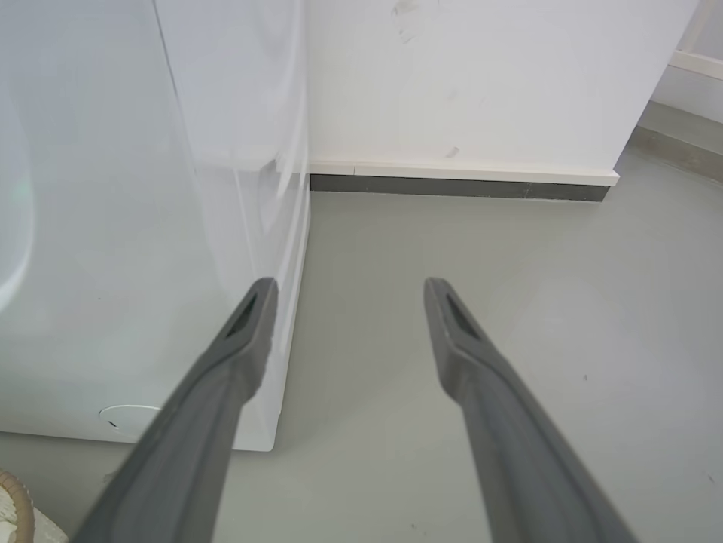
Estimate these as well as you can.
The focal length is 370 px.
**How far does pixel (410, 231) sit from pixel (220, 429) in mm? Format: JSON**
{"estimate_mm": 736}

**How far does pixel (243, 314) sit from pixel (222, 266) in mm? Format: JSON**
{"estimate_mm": 134}

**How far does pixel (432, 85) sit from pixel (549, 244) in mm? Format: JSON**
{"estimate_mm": 397}

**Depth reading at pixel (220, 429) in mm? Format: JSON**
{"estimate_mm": 70}

